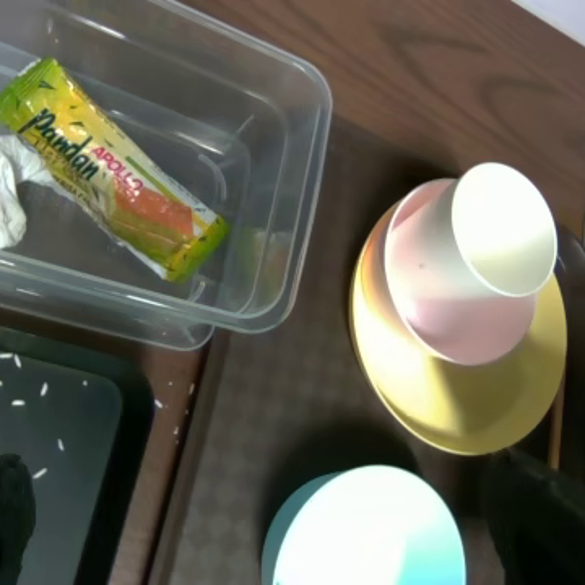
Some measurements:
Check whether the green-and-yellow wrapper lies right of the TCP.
no
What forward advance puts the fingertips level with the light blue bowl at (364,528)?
Roughly 0.154 meters ahead of the tips.
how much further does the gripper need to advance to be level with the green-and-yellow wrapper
It's 0.213 meters.
